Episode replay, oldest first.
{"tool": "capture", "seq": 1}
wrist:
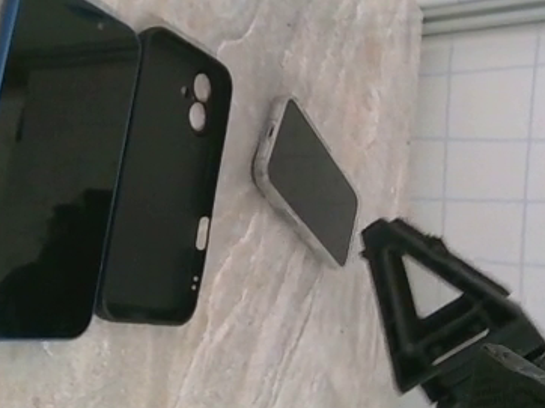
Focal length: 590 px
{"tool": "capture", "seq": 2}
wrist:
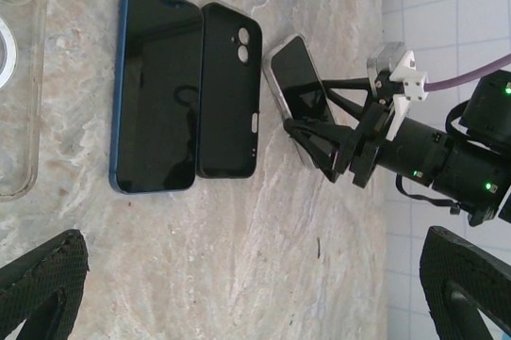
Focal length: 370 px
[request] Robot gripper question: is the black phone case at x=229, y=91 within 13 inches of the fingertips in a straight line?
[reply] Yep.
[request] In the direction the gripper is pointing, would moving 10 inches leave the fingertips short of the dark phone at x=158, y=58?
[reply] Nope.
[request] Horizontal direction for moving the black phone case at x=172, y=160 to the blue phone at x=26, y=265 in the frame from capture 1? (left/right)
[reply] left
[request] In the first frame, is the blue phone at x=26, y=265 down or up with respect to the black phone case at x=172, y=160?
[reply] down
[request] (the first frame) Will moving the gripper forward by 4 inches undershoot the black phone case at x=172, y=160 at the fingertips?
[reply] Yep.
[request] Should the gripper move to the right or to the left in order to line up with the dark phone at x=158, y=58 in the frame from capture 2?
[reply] left
